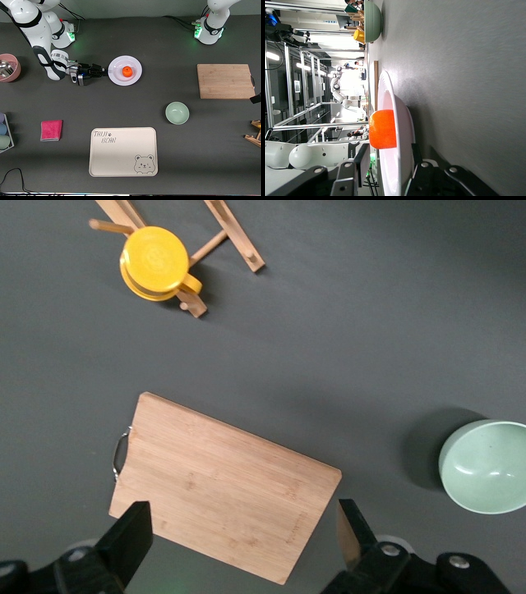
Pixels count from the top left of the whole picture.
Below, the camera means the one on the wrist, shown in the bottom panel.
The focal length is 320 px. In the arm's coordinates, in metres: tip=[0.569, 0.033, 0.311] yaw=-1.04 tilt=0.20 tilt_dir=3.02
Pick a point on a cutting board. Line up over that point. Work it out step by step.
Cutting board: at (222, 484)
Spot straight below the gripper: (284, 390)
Gap right in the image ~ -0.099 m
Gap up in the image ~ -0.152 m
Image right, in the arm's axes = (cos(yaw), sin(yaw)) = (cos(-1.04), sin(-1.04)) = (0.506, -0.862)
Image up, in the arm's axes = (-sin(yaw), cos(yaw)) = (0.862, 0.506)
Move = gap right * image right + gap up * image up = -0.099 * (0.506, -0.862) + (-0.152) * (0.862, 0.506) = (-0.181, 0.008) m
Goal = tip + move = (0.569, 0.033) + (-0.181, 0.008) = (0.388, 0.041) m
Distance to move = sqrt((-0.181)**2 + 0.008**2) = 0.181 m
Already lined up (within 0.02 m)? 0.181 >= 0.02, so no
